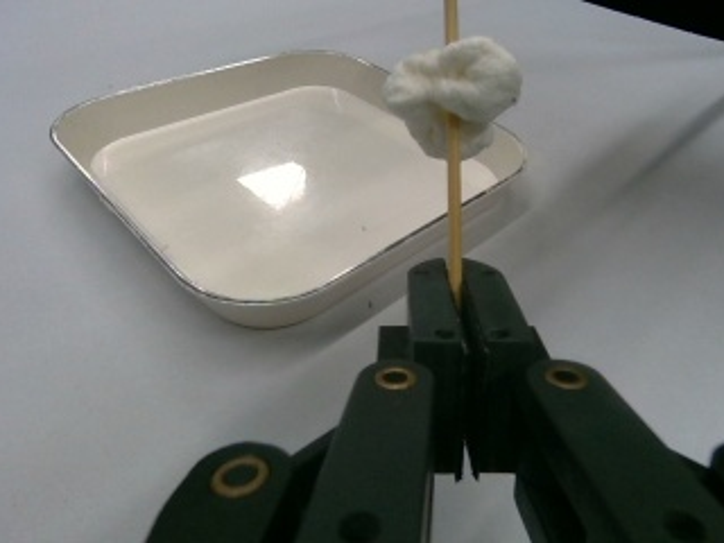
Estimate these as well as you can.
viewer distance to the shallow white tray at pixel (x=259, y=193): 199 mm
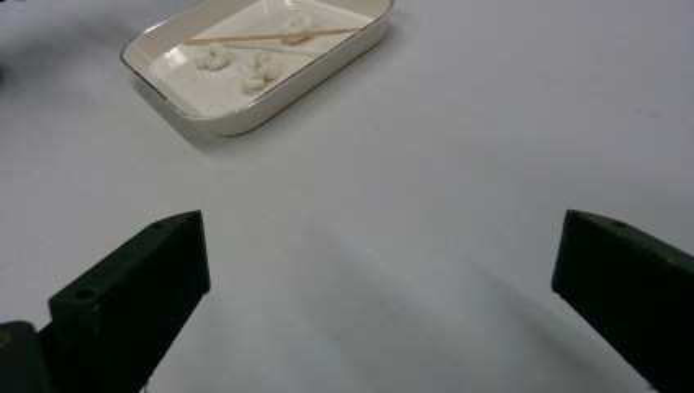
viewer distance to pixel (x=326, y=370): 110 mm
